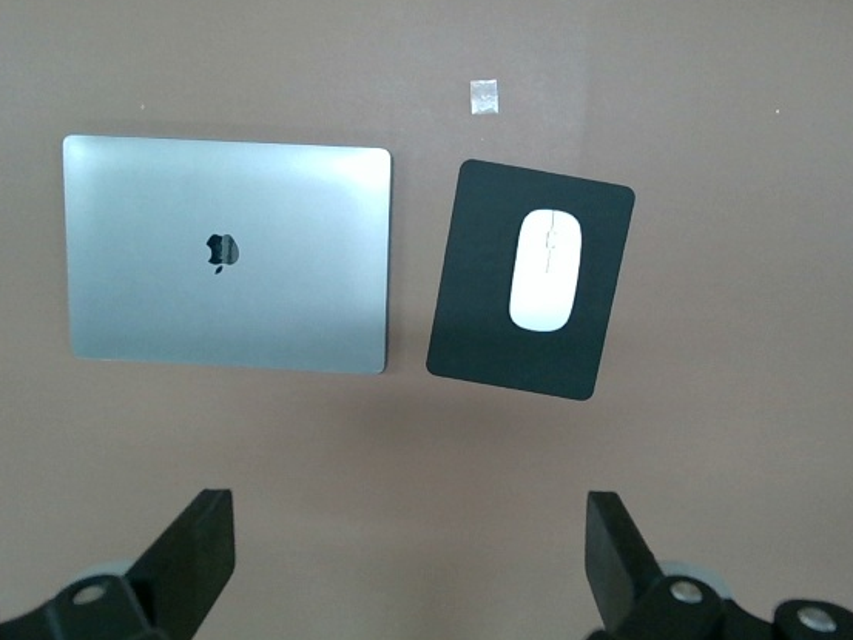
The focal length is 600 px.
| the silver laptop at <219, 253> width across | 209 mm |
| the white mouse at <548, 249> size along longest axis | 113 mm |
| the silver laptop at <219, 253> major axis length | 304 mm |
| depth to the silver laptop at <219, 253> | 556 mm |
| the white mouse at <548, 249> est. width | 61 mm |
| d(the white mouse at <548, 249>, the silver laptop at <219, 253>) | 306 mm |
